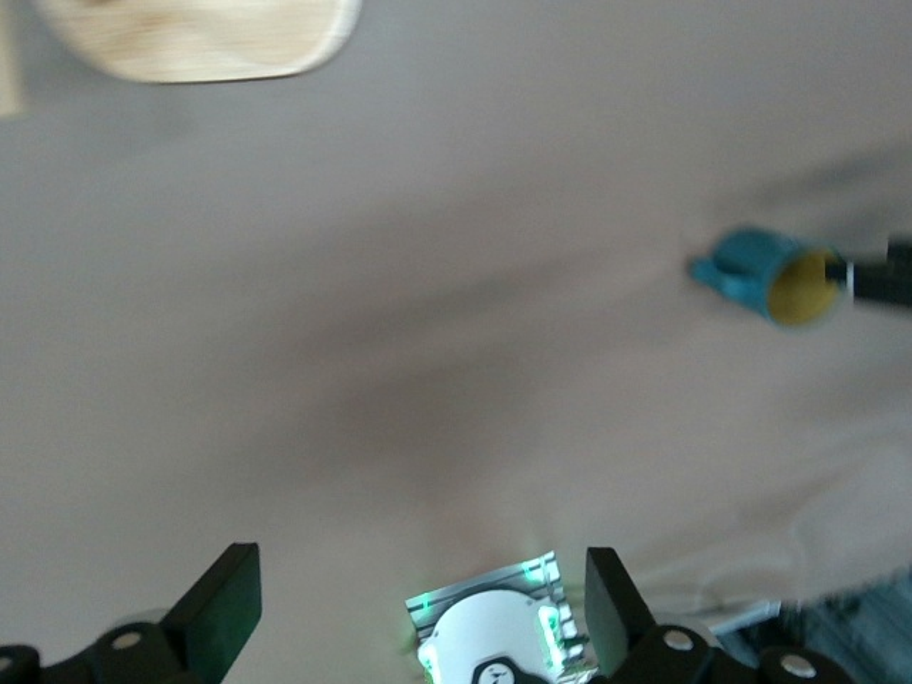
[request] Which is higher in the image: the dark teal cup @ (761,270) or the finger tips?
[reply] The dark teal cup @ (761,270)
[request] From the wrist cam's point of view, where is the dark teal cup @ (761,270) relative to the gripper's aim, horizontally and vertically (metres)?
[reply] Right by 0.277 metres / up by 0.103 metres
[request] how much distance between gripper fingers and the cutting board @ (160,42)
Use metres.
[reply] About 0.437 metres
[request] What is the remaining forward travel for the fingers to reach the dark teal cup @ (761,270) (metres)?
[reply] About 0.333 metres
